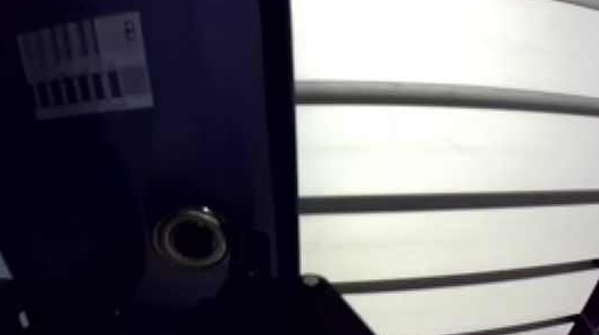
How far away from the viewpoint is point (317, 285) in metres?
0.124

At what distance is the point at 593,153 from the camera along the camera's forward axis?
184 millimetres

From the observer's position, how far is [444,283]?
219 millimetres

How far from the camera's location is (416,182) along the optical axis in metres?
0.184

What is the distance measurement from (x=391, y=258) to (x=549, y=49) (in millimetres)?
121

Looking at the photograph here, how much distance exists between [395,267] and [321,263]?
0.123 ft

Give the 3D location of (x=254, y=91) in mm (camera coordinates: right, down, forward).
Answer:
(-16, -27, 153)

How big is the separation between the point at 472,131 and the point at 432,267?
0.241ft

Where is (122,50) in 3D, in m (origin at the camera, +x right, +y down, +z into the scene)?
(-0.061, -0.042, 0.141)

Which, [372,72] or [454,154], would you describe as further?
[454,154]

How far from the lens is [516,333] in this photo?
0.247 metres

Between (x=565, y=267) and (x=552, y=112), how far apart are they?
10.9 centimetres

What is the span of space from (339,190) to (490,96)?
0.252ft

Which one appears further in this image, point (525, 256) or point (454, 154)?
point (525, 256)

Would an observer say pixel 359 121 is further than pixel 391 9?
Yes

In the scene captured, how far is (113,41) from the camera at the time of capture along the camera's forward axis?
13.9 cm

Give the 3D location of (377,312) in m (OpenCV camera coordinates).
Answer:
(0.042, 0.077, 0.222)

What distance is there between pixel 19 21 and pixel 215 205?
0.353 feet

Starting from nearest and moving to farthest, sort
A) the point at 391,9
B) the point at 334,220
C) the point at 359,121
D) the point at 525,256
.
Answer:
the point at 391,9, the point at 359,121, the point at 334,220, the point at 525,256

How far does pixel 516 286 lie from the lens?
22.4cm

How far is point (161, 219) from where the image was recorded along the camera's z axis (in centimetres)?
17.5

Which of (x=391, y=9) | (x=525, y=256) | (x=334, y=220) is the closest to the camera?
(x=391, y=9)

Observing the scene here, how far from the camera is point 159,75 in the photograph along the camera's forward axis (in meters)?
0.147
